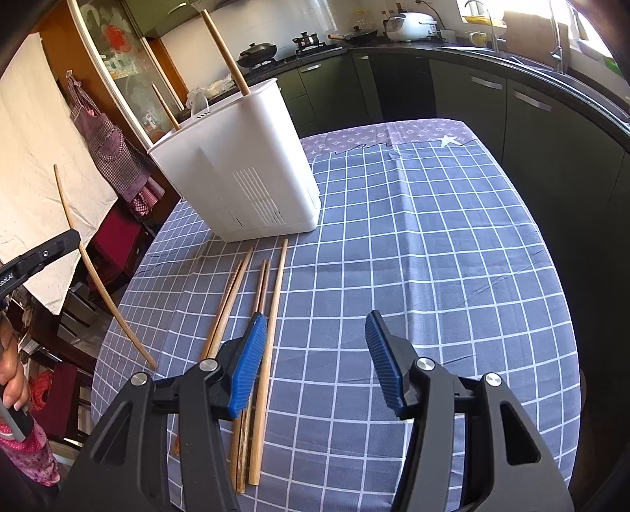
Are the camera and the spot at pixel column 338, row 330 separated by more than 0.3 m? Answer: No
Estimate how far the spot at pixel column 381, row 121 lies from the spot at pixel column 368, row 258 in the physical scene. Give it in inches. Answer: About 65.8 in
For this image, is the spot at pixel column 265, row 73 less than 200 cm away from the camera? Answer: Yes
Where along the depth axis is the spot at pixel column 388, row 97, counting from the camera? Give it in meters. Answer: About 1.171 m
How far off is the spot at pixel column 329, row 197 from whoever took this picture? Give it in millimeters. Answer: About 295 mm
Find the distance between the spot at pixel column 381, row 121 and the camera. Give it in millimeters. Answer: About 1491 mm
